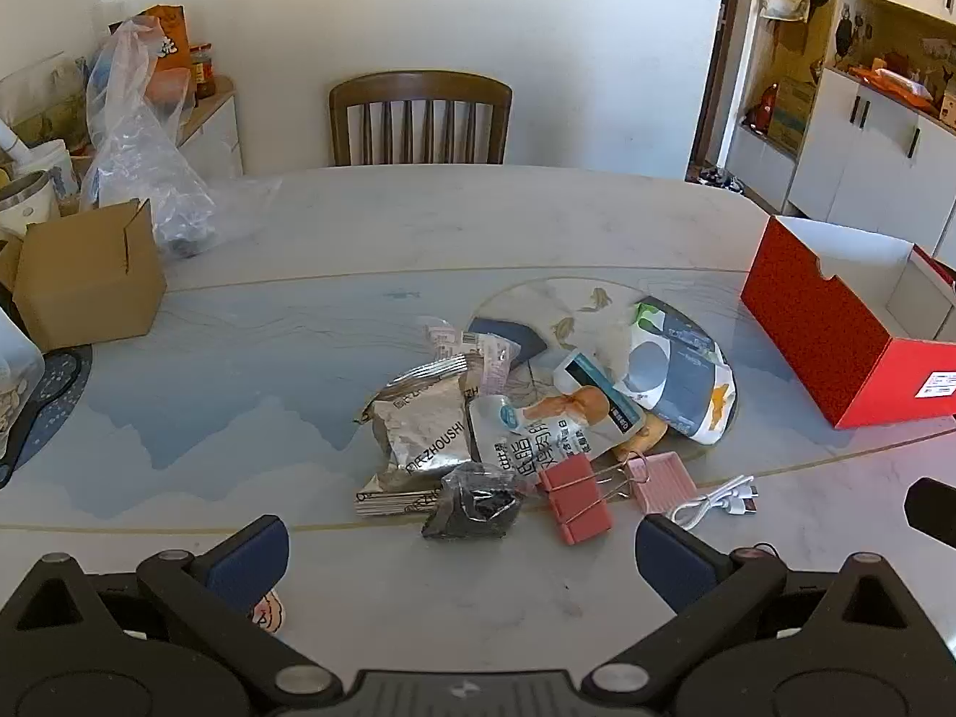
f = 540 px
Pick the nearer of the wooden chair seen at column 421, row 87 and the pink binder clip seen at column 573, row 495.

pink binder clip

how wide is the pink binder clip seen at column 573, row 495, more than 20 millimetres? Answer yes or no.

yes

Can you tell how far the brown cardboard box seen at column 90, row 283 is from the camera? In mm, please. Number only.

400

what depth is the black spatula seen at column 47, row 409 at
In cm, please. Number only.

37.7

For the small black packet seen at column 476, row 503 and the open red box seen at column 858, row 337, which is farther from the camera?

open red box

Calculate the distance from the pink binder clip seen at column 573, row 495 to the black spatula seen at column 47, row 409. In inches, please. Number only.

17.5

